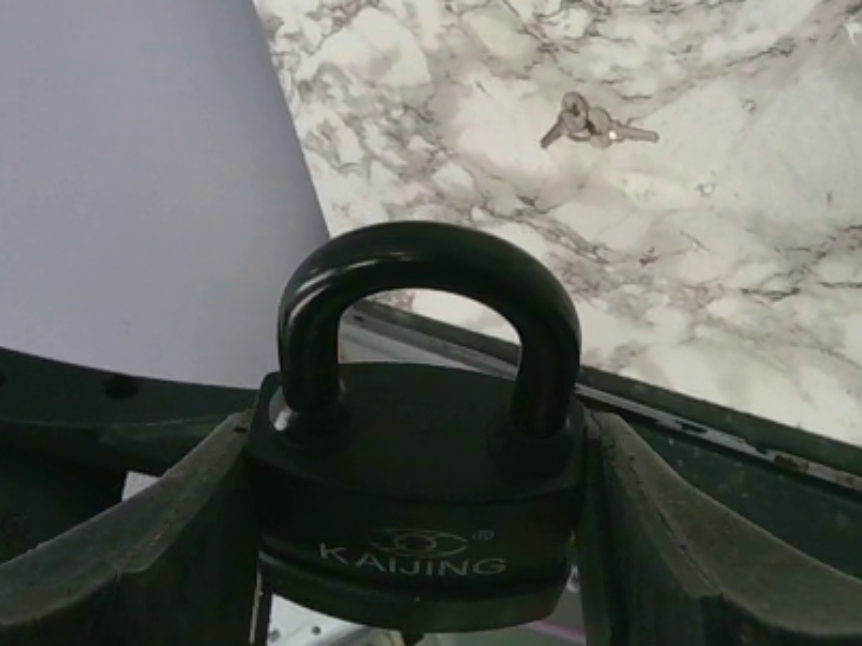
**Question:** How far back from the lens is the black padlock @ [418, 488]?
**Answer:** 122 millimeters.

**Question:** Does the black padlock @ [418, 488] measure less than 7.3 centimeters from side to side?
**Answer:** Yes.

